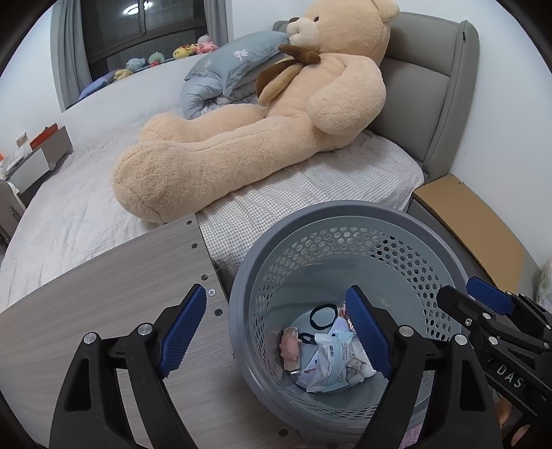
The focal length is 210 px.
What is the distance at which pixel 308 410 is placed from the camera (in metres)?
0.13

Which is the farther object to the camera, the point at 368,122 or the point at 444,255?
the point at 368,122

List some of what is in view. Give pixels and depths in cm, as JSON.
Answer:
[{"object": "pale blue packet", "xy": [328, 359], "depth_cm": 28.7}, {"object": "pink toy", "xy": [289, 347], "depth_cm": 32.6}, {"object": "grey perforated trash basket", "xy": [345, 214], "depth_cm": 26.3}, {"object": "wooden board", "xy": [104, 304], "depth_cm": 19.3}, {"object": "big tan teddy bear", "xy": [259, 131], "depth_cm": 46.9}]

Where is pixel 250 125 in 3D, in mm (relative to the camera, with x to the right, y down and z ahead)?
(-65, -271, 489)

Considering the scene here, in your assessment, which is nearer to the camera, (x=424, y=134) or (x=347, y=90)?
(x=347, y=90)

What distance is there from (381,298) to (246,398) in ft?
0.90

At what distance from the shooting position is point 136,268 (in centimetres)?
23.2

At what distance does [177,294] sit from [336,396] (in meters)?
0.32

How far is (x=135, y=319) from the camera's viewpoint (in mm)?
186

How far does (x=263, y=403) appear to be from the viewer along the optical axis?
0.395 feet

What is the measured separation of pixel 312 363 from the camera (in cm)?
31.7

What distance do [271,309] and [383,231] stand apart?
0.618 feet

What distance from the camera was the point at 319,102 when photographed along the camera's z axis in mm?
412

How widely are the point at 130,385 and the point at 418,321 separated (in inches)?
14.53

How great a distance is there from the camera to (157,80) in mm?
1078

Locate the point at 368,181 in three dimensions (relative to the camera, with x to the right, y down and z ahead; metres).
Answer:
(0.251, -0.137, 0.529)

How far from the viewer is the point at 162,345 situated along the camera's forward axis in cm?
6.4
